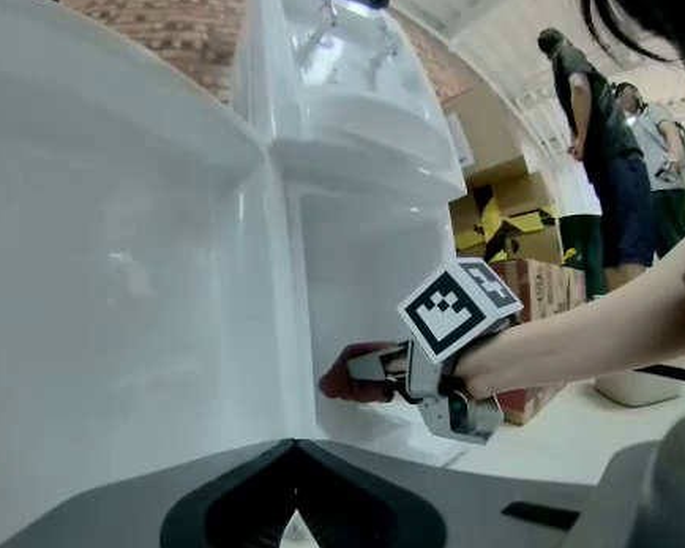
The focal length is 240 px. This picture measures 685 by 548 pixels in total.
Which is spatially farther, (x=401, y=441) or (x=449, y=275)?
(x=401, y=441)

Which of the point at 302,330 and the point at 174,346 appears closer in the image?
the point at 174,346

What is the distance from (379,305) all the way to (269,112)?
35.7cm

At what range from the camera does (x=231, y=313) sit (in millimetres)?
159

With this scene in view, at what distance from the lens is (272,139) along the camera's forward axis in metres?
0.193

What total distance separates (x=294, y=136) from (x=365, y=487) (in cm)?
24.1

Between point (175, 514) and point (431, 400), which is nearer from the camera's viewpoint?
point (175, 514)

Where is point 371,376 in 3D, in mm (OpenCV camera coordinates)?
(35, 111, 248)

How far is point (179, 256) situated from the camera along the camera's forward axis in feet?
0.437

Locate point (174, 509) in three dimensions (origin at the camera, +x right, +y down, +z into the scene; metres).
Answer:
(-0.042, 0.061, 0.033)

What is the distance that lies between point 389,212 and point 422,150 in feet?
0.302

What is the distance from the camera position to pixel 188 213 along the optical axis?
0.468 ft

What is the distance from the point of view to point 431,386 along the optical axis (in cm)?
18.8

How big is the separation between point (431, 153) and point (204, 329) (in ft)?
1.066

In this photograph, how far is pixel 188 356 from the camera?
126 mm

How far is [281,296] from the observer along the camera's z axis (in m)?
0.179

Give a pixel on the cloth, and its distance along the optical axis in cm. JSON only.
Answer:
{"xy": [349, 376], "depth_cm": 27.4}

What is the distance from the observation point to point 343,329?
442 millimetres
